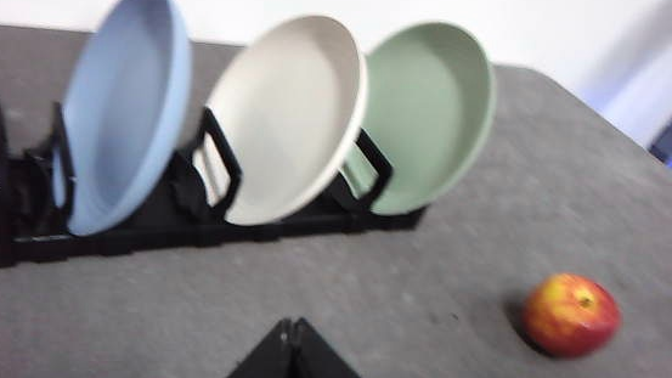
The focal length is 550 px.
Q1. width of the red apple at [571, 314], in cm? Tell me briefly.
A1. Measured across, the red apple at [571, 314] comes to 7.8 centimeters.

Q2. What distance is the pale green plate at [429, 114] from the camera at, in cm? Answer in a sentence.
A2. The pale green plate at [429, 114] appears at a camera distance of 56.2 centimeters.

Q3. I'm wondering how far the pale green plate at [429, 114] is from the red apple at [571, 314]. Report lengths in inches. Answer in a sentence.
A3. The segment joining the red apple at [571, 314] and the pale green plate at [429, 114] has a length of 9.1 inches.

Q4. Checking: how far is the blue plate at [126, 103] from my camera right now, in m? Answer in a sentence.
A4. The camera is separated from the blue plate at [126, 103] by 0.456 meters.

